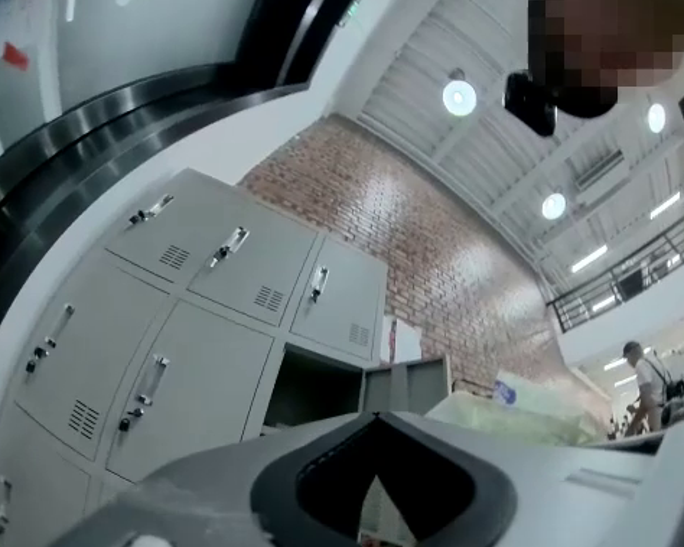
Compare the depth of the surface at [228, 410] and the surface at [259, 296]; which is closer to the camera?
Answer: the surface at [228, 410]
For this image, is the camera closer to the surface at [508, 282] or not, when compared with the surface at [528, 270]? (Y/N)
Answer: Y
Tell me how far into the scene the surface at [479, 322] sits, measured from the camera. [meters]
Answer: around 1.70 m
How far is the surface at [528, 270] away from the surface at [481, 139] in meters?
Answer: around 2.72 m
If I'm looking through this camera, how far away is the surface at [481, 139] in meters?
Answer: around 3.08 m
